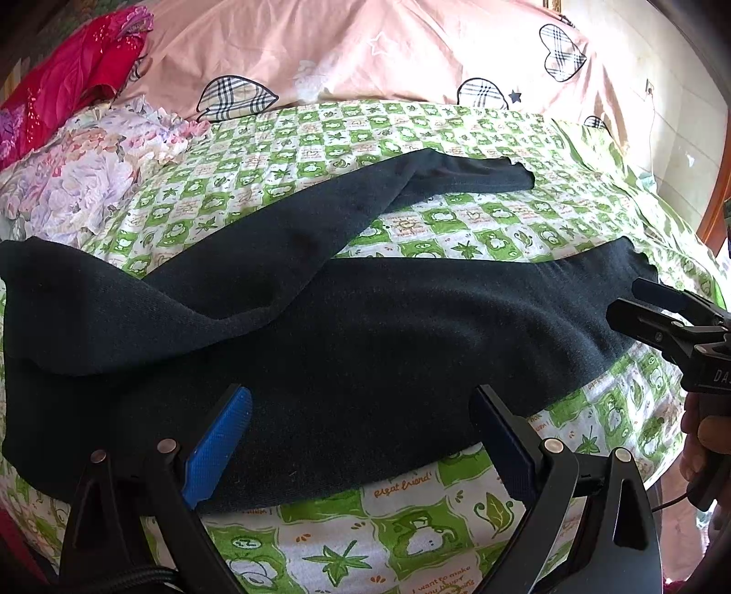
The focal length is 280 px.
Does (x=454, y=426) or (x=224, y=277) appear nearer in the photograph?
(x=454, y=426)

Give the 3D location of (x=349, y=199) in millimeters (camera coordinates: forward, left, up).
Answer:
(253, 9, 101)

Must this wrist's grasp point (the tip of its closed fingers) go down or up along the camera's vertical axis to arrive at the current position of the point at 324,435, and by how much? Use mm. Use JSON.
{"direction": "down", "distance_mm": 28}

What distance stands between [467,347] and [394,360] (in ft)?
0.153

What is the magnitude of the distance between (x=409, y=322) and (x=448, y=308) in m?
0.031

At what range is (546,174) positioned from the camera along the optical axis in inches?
14.40

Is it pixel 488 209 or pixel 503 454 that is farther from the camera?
pixel 488 209

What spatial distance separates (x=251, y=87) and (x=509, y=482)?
0.667 meters

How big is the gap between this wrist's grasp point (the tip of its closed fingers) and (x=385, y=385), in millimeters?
22

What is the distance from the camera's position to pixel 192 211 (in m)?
0.282

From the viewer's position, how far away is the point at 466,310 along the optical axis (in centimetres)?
18.0

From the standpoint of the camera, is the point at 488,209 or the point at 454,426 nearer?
the point at 454,426

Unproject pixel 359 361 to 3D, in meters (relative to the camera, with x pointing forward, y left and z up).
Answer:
(0.154, 0.000, -0.030)

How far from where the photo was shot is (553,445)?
0.219 feet

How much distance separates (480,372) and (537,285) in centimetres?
11.2

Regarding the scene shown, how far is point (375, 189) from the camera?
10.56 inches

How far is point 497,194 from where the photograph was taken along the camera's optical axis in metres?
0.313

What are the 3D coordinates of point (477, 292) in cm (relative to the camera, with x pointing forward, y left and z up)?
(19.2, -8.6, 1.1)

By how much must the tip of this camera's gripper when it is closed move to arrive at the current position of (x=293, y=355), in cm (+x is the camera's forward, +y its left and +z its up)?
(2.5, 3.7, 0.8)

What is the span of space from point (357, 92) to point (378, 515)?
2.043 ft

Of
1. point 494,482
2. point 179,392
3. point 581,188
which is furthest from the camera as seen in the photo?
point 581,188

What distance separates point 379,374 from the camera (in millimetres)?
150

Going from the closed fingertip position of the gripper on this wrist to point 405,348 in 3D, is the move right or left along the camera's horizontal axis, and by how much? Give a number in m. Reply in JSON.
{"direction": "right", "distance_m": 0.027}

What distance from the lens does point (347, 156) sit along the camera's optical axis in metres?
0.356

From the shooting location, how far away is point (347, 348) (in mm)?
159

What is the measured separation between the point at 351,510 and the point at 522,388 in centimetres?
11.7

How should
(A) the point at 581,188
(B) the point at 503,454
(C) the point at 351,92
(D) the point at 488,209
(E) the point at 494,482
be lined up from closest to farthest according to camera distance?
(B) the point at 503,454 → (E) the point at 494,482 → (D) the point at 488,209 → (A) the point at 581,188 → (C) the point at 351,92
